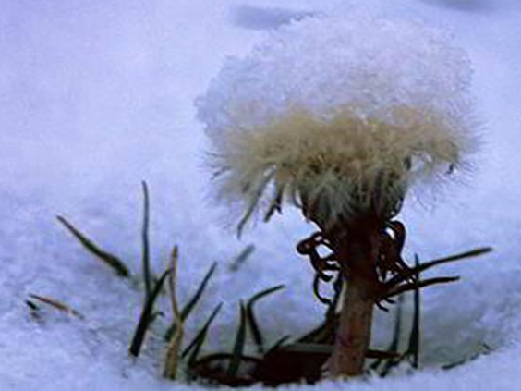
Edge to edge, the reddish brown stem at (355, 294) spans 0.4cm.
